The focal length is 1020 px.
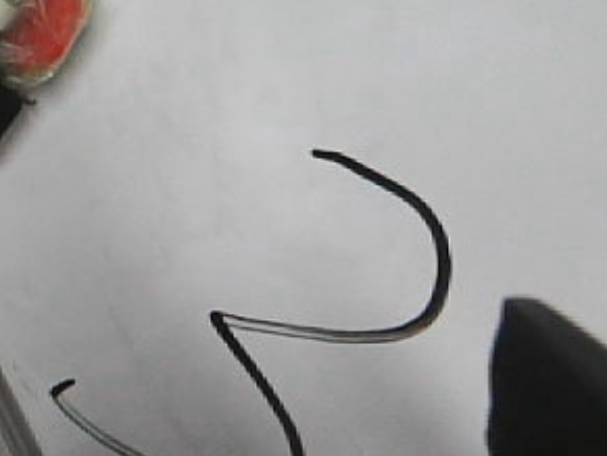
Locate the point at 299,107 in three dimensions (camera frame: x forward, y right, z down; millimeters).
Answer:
(264, -1, -31)

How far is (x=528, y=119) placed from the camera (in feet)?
0.79

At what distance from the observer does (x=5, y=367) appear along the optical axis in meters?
0.30

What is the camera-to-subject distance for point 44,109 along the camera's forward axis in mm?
296

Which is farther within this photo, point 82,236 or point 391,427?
point 82,236

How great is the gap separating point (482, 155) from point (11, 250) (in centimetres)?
14.3

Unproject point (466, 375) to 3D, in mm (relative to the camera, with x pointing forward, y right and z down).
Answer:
(248, 37, 33)

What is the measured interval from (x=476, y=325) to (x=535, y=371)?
0.465ft

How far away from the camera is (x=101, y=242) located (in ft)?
0.95

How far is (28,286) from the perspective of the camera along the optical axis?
0.981 feet

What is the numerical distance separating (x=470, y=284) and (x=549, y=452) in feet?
0.47

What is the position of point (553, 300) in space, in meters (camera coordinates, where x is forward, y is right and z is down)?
(0.239, 0.055, 0.016)

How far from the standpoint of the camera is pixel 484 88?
9.61 inches

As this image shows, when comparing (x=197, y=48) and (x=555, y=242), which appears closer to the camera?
(x=555, y=242)

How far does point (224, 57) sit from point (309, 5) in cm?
2.8

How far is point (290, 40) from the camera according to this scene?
0.27m

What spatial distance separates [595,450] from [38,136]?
232mm

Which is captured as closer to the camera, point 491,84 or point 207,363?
point 491,84

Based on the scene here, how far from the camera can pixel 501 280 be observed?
0.24m

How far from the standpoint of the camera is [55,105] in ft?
0.97

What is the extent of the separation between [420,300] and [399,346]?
0.48 inches
